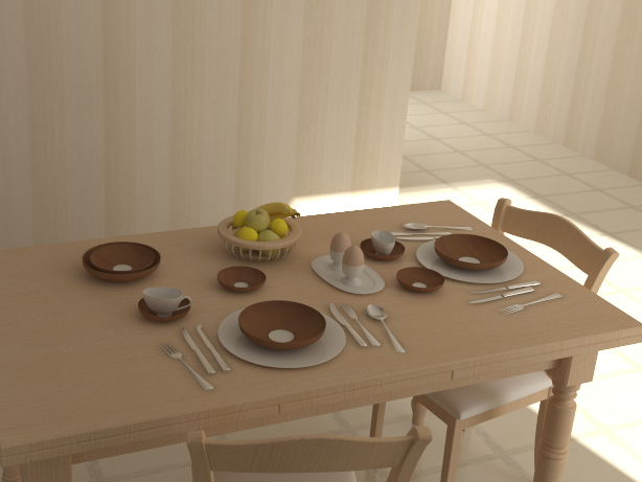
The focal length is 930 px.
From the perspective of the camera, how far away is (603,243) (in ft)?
16.1

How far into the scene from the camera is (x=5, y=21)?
3.63 metres

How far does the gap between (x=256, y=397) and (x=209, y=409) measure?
0.11 meters

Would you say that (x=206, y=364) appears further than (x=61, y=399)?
Yes

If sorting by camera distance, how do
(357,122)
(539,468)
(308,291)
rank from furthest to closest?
(357,122)
(539,468)
(308,291)

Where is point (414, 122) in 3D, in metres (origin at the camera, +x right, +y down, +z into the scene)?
(0.68, -0.86, 6.76)

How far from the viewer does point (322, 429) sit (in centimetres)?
319

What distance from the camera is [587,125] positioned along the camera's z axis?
245 inches

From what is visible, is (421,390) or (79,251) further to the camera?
(79,251)

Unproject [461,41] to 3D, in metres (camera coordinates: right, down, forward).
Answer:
(1.12, -1.59, 7.39)

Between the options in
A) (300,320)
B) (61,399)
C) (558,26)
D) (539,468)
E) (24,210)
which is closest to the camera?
(61,399)

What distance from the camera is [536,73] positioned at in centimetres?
662

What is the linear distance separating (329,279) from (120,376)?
0.70 meters

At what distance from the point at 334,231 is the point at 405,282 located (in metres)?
0.38

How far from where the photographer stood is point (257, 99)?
13.9ft

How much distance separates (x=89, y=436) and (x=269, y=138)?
107 inches

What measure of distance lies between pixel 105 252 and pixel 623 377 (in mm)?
2171

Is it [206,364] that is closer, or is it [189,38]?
[206,364]

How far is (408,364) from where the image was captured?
2.11m

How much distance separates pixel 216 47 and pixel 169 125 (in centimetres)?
41

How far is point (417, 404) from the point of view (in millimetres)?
3207

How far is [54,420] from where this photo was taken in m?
1.80

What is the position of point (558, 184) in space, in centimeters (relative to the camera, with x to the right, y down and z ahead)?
(144, -35, 572)
